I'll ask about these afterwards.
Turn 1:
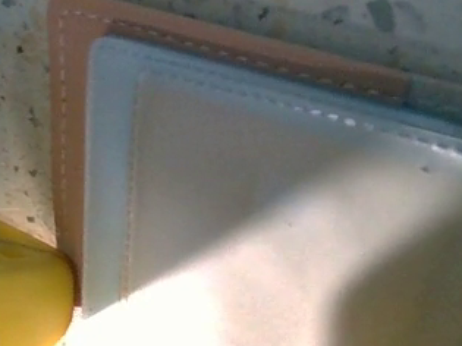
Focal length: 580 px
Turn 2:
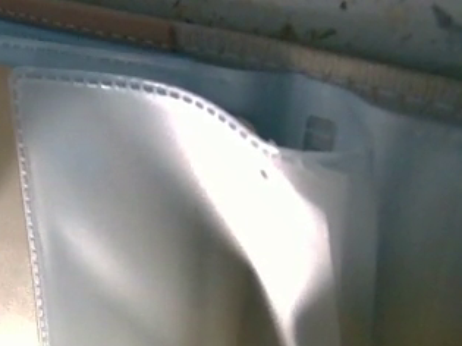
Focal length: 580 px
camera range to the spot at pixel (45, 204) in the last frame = 9.8 centimeters
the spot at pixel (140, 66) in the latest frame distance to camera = 7.7 centimeters
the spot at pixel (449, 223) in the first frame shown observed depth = 6.9 centimeters
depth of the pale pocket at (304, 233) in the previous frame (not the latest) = 7.8 centimeters
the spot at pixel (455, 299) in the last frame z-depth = 6.4 centimeters
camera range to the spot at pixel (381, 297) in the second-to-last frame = 7.5 centimeters
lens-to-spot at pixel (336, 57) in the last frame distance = 6.7 centimeters
